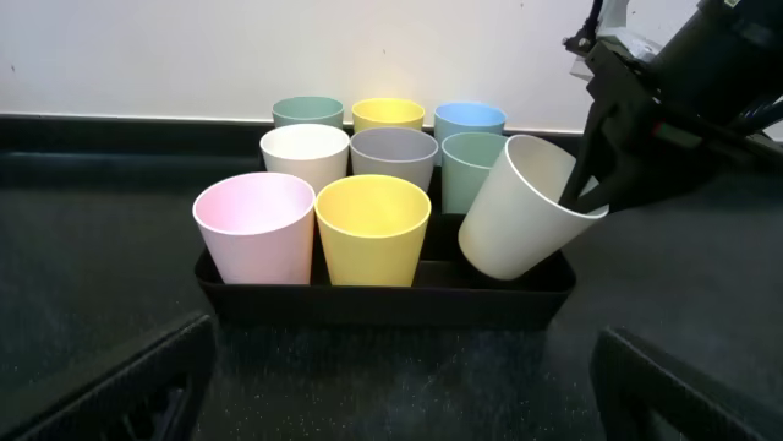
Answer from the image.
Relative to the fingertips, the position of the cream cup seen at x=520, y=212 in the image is higher.
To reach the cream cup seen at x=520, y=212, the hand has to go right.
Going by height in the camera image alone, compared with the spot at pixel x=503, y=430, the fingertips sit higher.
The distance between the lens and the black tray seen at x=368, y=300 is 10 in.
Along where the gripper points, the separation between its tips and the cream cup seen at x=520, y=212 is 6 in.
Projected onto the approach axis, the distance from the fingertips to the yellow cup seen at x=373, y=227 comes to 8 in.
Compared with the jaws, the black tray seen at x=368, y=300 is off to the left.
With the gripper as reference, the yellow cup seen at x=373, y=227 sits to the left.
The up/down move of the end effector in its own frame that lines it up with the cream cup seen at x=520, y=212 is 1 in down.
